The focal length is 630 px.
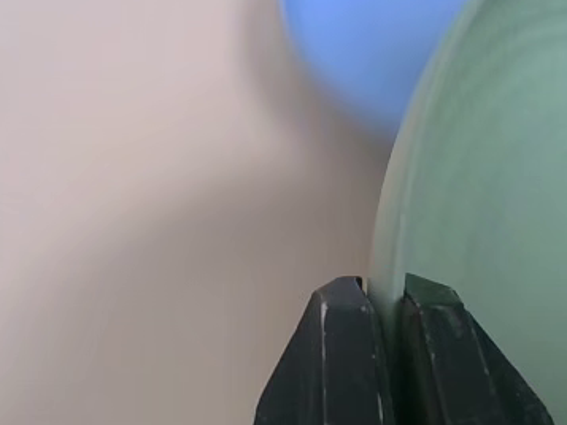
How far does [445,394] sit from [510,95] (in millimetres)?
89

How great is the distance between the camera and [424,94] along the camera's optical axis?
3.95 inches

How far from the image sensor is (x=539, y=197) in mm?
137

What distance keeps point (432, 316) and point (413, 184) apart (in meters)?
0.023

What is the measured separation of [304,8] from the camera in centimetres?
28.2

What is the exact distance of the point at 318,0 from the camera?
28.6 centimetres

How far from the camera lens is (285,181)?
25.1 centimetres

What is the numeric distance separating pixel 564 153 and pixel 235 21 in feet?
0.621

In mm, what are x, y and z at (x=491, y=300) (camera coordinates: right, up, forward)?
(42, -18, 125)

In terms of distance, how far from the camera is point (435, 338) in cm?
7.4

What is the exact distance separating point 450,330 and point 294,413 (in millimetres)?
22

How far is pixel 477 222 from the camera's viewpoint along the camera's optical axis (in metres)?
0.127

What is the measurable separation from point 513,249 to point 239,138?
15.4cm

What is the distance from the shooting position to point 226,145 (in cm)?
26.3

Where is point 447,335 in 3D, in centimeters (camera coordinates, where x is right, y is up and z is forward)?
(2.0, -1.5, 7.5)

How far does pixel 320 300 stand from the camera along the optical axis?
83 mm

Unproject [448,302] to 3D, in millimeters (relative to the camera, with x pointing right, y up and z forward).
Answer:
(22, -12, 81)
